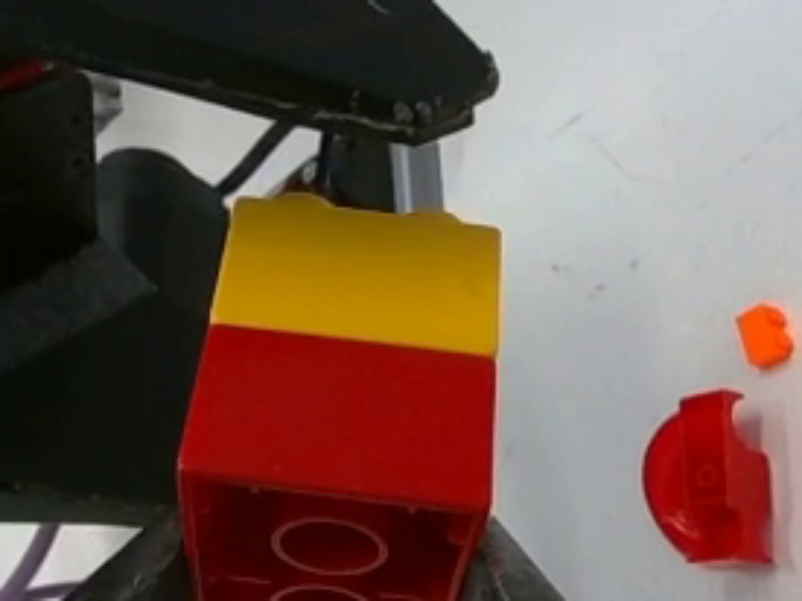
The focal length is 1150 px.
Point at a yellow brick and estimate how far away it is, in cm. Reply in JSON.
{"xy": [310, 266], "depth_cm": 12.7}
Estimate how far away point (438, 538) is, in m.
0.122
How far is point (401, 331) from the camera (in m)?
0.122
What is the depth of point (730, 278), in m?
0.349
